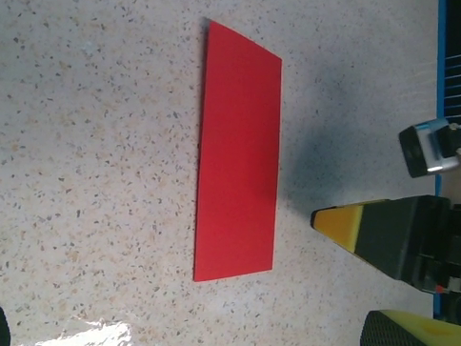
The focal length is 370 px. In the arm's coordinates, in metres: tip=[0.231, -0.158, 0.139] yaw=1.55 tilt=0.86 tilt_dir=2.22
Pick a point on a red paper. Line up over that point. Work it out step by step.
Red paper: pixel (241, 117)
Going straight down, the gripper lands at: (16, 258)
Offset right in the picture ≈ 0.174 m
Offset up in the picture ≈ 0.096 m
Picture right, in the arm's axes = (cos(yaw), sin(yaw)) = (cos(1.55), sin(1.55)) = (0.021, 1.000)
Picture up, in the arm's axes = (-sin(yaw), cos(yaw)) = (-1.000, 0.021)
Move = offset right · picture right + offset up · picture up = 0.174 · (0.021, 1.000) + 0.096 · (-1.000, 0.021) = (-0.092, 0.176) m
Goal = tip + move = (0.231, -0.158) + (-0.092, 0.176) = (0.139, 0.018) m
Distance to move = √((-0.092)² + 0.176²) = 0.199 m
Already lined up (within 0.02 m)? 0.199 ≥ 0.02, so no
